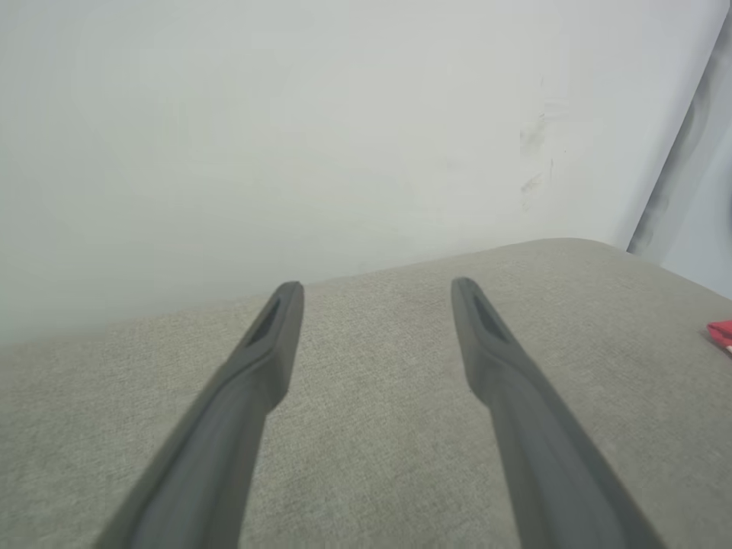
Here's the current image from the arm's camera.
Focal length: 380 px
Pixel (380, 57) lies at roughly 46.1 centimetres from the camera.
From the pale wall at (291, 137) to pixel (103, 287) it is 28.0 centimetres.
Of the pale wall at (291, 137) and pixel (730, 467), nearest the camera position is pixel (730, 467).
